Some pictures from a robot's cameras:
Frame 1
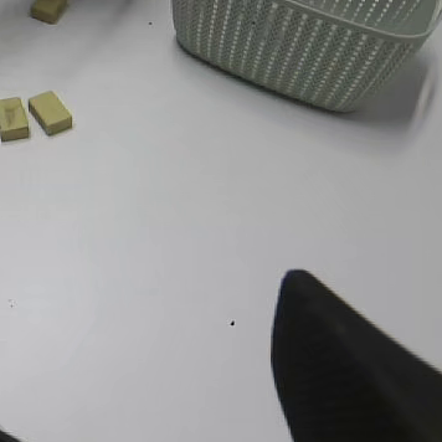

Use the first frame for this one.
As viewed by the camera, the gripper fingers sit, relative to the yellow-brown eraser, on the right.
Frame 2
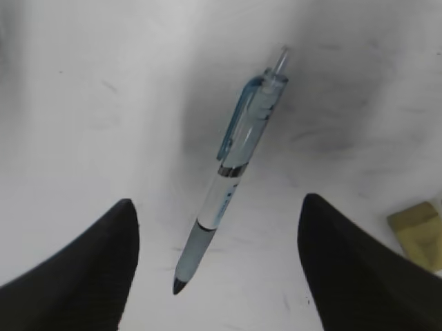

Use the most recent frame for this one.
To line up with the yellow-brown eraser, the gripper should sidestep right.
